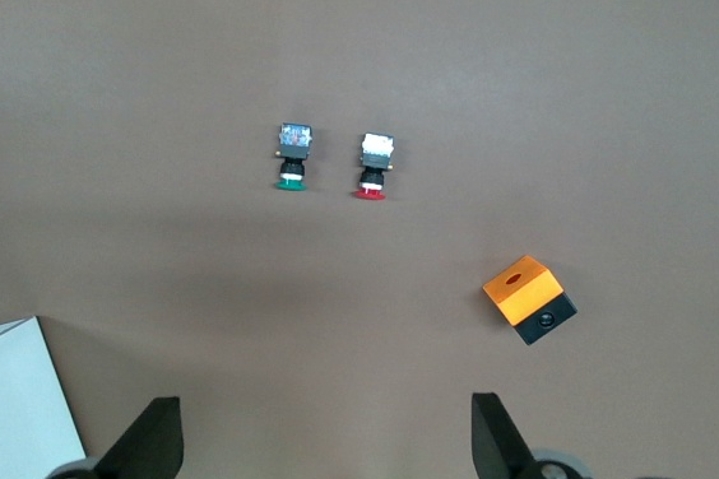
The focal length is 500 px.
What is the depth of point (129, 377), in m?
0.663
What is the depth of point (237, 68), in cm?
59.6
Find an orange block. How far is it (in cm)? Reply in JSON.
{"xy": [525, 285], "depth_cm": 56.5}
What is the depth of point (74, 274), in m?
0.639
